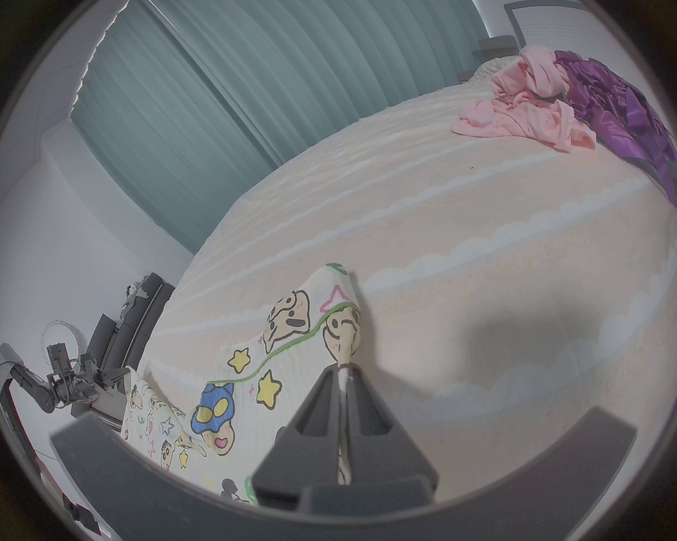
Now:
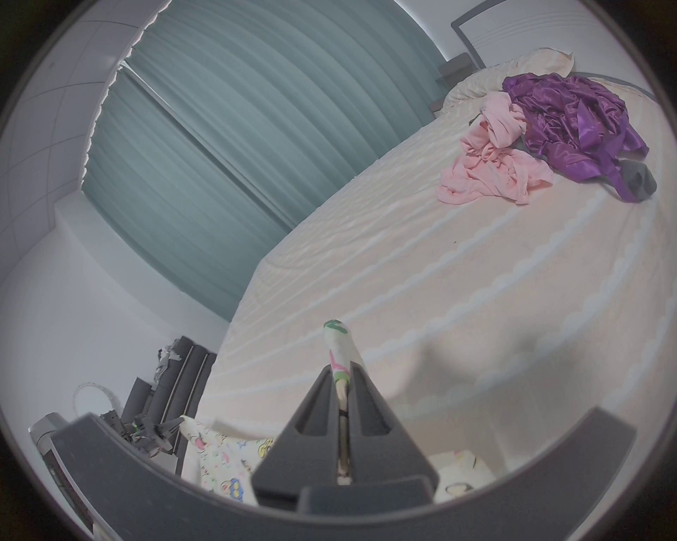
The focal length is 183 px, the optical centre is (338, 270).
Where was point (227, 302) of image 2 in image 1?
[203, 241]
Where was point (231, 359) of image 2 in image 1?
[180, 295]
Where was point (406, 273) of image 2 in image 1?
[395, 195]
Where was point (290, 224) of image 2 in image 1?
[278, 162]
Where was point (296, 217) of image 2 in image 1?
[286, 156]
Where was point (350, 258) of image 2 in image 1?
[327, 183]
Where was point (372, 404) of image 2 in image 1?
on the gripper
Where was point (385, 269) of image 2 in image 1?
[367, 192]
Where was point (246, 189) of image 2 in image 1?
[238, 118]
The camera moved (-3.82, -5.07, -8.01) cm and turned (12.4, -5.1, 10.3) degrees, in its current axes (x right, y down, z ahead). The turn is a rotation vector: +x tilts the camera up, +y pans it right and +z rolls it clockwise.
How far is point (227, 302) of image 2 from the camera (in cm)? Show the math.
Same point in image 1: (203, 241)
Lens distortion: too large to triangulate
Depth by eye: about 202.2 cm
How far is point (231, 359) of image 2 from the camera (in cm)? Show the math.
Same point in image 1: (180, 295)
Lens distortion: too large to triangulate
Depth by eye: about 51.4 cm
